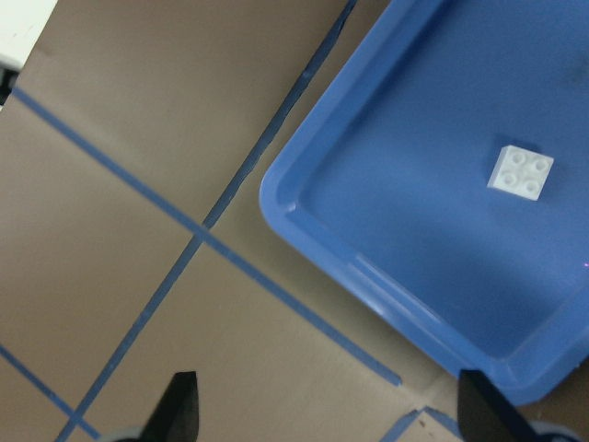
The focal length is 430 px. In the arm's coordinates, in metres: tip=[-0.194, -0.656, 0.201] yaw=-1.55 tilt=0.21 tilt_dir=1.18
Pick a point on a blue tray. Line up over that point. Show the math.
Blue tray: pixel (475, 269)
Going straight down, the gripper lands at: (358, 290)
Error right in the picture ≈ 0.090 m
Error up in the picture ≈ 0.012 m
Picture right, in the arm's axes = (cos(yaw), sin(yaw)) = (cos(-1.55), sin(-1.55)) = (0.021, -1.000)
Picture up, in the arm's axes = (-sin(yaw), cos(yaw)) = (1.000, 0.021)
Move = error right · picture right + error up · picture up = 0.090 · (0.021, -1.000) + 0.012 · (1.000, 0.021) = (0.014, -0.090) m
Target = tip + move = (-0.194, -0.656) + (0.014, -0.090) = (-0.180, -0.746) m
Length of the move = √(0.014² + (-0.090)²) = 0.091 m
Already lined up (within 0.02 m)? 0.091 ≥ 0.02, so no
